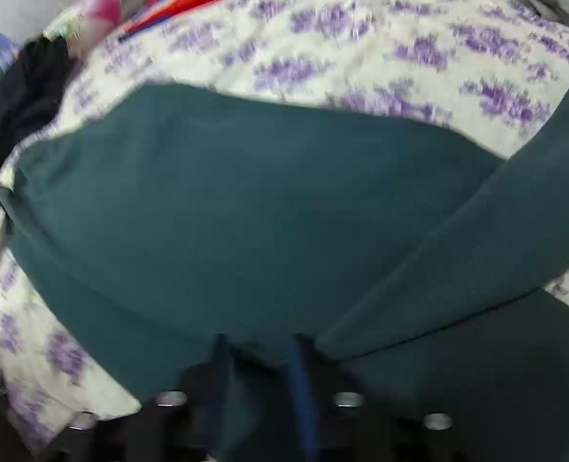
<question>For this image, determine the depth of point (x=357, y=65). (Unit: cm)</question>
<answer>Depth: 19.4 cm.</answer>
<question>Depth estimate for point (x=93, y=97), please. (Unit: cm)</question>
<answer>Point (x=93, y=97) sits about 32.9 cm away.</answer>
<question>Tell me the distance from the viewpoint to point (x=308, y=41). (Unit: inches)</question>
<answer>8.8 in, roughly.</answer>
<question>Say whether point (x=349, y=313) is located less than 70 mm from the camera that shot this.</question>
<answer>No.</answer>
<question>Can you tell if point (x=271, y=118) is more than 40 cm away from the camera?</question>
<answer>No.</answer>
